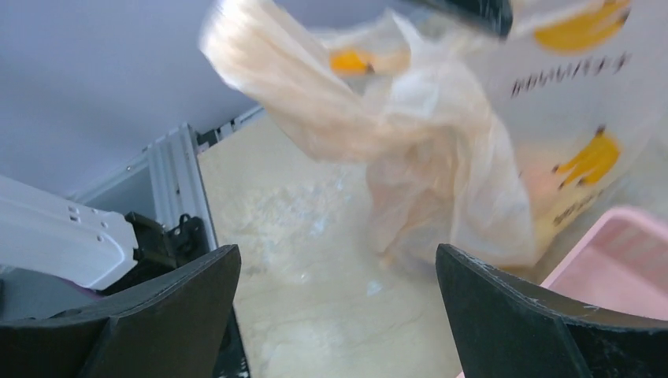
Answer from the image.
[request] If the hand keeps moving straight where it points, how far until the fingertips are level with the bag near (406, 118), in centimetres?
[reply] 6.7
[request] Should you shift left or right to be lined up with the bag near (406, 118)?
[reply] right
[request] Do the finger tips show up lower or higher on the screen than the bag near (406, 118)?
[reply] lower
